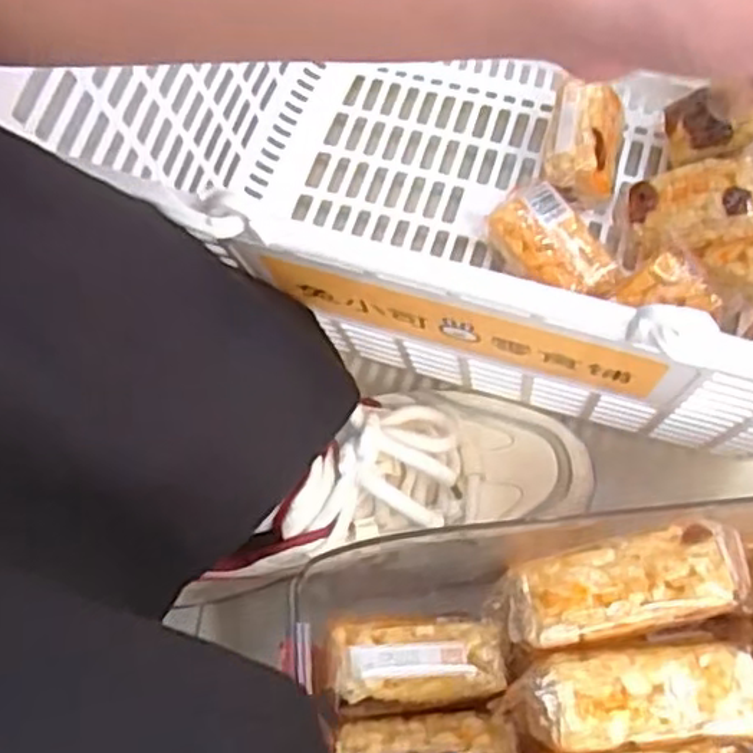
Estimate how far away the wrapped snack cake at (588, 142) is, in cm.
54.0
